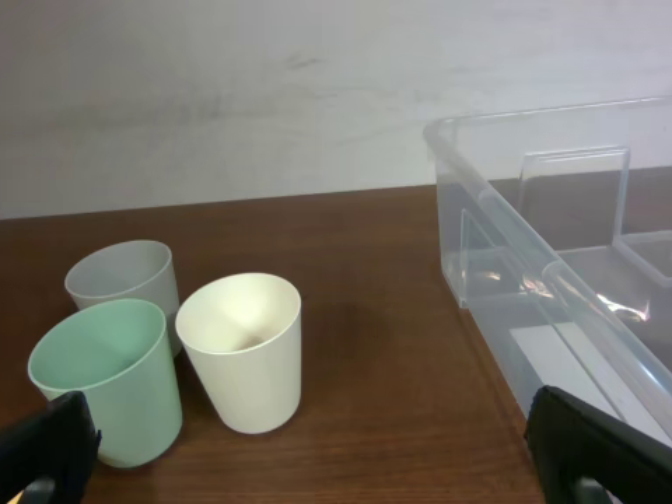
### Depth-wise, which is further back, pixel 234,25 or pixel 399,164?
pixel 399,164

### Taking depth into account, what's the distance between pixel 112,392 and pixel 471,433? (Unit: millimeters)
213

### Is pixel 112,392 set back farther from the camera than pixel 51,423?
Yep

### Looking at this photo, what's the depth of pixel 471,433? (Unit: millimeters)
287

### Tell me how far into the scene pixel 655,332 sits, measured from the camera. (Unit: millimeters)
348

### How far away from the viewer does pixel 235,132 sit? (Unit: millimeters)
588

